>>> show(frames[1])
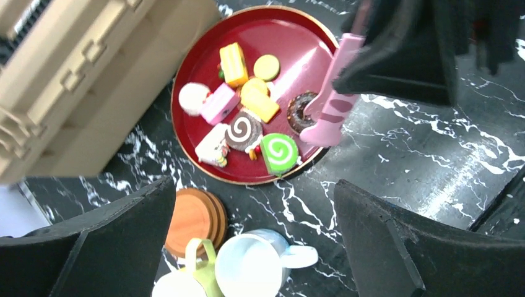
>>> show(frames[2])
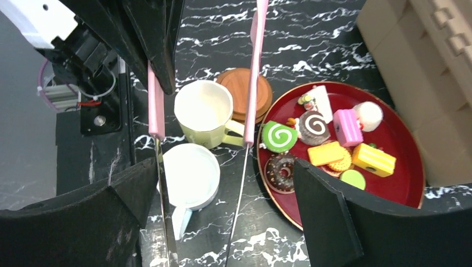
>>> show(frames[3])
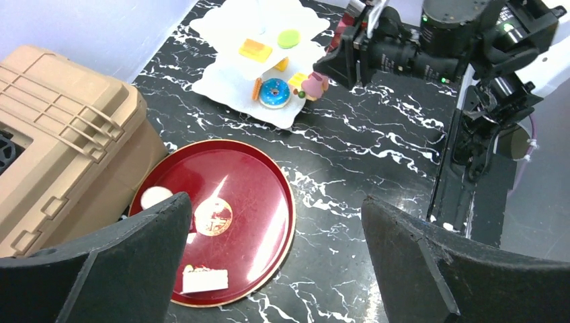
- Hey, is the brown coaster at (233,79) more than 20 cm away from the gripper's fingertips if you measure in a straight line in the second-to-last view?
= Yes
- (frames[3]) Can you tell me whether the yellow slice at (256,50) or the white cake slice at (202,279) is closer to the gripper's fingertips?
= white cake slice
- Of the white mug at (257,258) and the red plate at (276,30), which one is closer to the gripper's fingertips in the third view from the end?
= white mug
